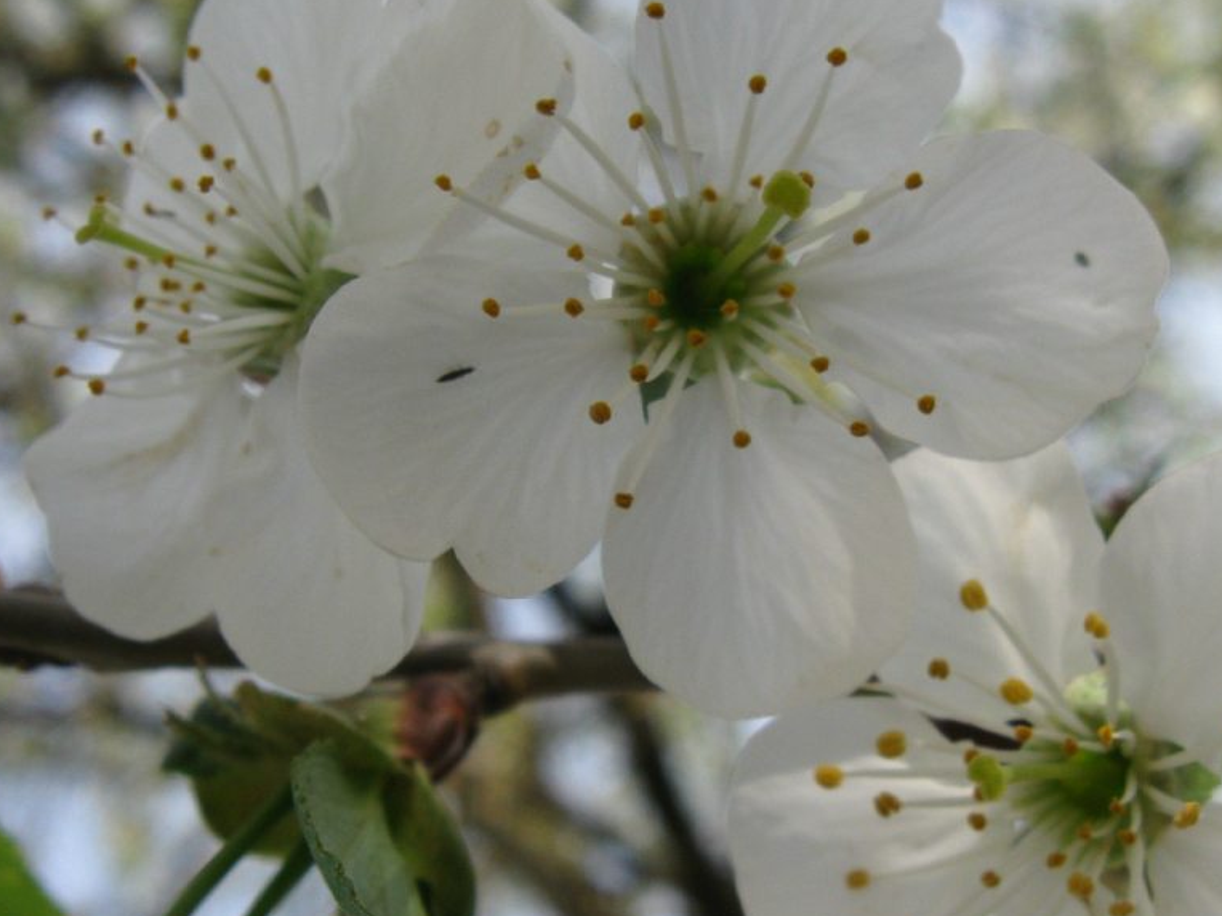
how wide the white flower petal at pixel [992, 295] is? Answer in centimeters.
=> 1.2 centimeters
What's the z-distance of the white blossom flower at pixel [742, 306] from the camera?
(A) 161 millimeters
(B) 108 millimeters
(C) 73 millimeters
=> (B) 108 millimeters
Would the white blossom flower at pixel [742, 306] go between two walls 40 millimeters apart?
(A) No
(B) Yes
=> (B) Yes
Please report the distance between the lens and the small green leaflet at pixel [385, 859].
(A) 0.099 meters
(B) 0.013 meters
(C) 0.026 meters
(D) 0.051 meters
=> (A) 0.099 meters
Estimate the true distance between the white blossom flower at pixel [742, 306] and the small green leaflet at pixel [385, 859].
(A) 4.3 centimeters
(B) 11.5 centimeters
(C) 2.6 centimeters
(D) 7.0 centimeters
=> (C) 2.6 centimeters
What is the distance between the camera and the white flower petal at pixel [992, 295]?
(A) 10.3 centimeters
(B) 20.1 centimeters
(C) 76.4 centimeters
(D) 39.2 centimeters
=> (A) 10.3 centimeters
